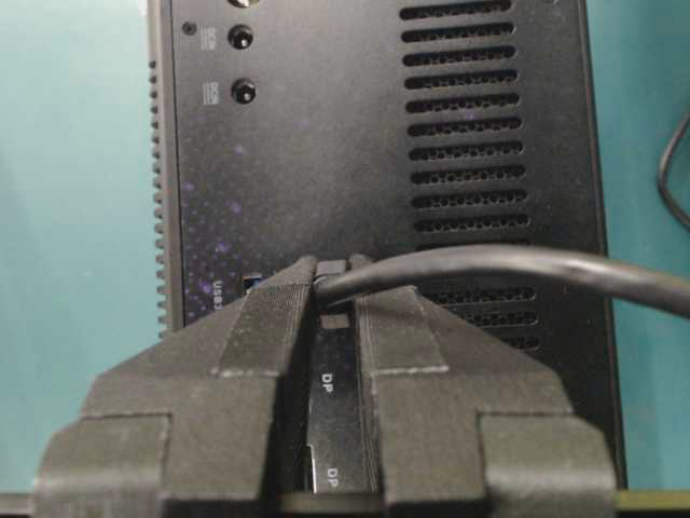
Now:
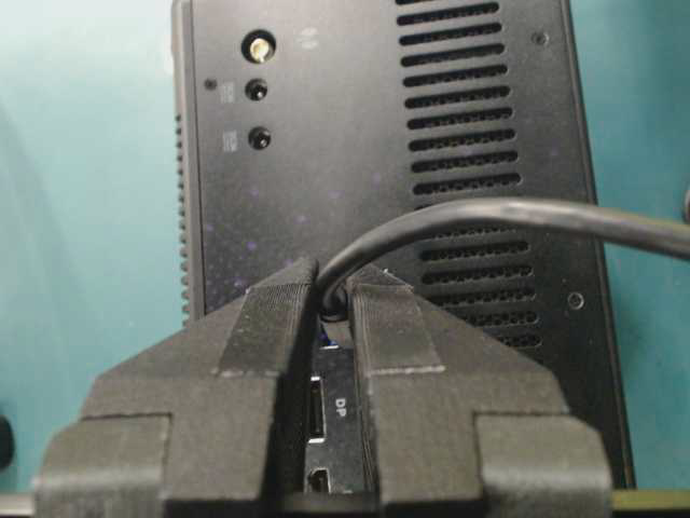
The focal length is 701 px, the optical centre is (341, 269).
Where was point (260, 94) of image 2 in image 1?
[244, 42]
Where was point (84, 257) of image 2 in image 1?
[36, 203]
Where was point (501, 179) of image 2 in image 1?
[503, 147]
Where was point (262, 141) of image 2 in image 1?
[246, 95]
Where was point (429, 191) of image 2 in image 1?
[426, 156]
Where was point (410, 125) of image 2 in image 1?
[407, 84]
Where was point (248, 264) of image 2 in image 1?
[231, 228]
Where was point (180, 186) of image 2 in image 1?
[155, 140]
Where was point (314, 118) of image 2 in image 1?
[304, 71]
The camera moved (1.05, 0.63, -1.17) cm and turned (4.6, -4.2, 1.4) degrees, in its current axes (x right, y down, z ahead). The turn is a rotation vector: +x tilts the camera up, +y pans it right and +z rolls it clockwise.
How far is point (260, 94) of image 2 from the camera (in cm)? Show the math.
Same point in image 1: (244, 42)
Lens distortion: small
Without the rotation = (244, 42) rotated by (-4.6, 4.2, -1.4) degrees = (293, 106)
Parallax in x = 293 − 260 = 33 px
Pixels from centre = 293 − 341 = -48 px
Depth = (focal length × move right − pixels from centre × move ahead) ÷ parallax = (701 × 1.05 − (-48) × (-1.17)) ÷ 33 = (736.05 − 56.16) ÷ 33 = 679.89 ÷ 33 = 20.6 cm
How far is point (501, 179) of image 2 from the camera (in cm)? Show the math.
Same point in image 1: (503, 147)
Lens distortion: small
Without the rotation = (503, 147) rotated by (-4.6, 4.2, -1.4) degrees = (554, 198)
Parallax in x = 554 − 501 = 53 px
Pixels from centre = 554 − 341 = 213 px
Depth = (focal length × move right − pixels from centre × move ahead) ÷ parallax = (701 × 1.05 − 213 × (-1.17)) ÷ 53 = (736.05 − (-249.21)) ÷ 53 = 985.26 ÷ 53 = 18.6 cm
